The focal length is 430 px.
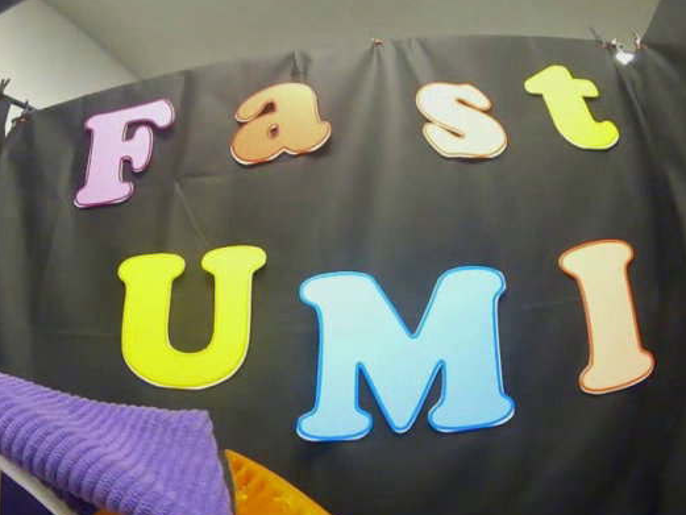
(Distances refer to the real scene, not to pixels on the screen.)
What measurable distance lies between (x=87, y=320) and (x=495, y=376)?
751mm

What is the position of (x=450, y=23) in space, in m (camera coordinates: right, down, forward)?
(0.763, -1.515, 2.099)

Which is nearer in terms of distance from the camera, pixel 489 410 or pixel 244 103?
pixel 489 410

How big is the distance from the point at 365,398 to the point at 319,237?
311 mm

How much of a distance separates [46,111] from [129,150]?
46.3 centimetres

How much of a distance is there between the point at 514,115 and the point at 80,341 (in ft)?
3.377

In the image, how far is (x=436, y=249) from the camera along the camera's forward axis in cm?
69.6

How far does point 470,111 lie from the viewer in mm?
809

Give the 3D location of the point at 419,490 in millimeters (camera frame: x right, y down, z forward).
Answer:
(146, 387, 547)

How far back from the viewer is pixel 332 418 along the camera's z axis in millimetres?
599

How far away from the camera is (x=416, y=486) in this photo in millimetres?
549

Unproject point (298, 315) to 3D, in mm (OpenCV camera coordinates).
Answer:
(-70, 106, 674)

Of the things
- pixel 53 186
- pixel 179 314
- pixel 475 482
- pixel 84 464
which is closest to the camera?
pixel 84 464

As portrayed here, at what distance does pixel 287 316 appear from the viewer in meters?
0.675

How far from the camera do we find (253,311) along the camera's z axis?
685mm

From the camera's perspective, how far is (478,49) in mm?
888

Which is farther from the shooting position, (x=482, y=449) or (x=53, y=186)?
(x=53, y=186)

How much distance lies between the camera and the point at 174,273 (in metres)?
0.736

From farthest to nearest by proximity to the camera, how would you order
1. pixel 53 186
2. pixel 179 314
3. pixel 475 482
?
pixel 53 186 > pixel 179 314 > pixel 475 482

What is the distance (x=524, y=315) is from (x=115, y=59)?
2601mm

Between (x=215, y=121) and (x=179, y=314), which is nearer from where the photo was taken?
(x=179, y=314)

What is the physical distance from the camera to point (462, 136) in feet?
2.584

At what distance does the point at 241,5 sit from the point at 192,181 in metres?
1.714
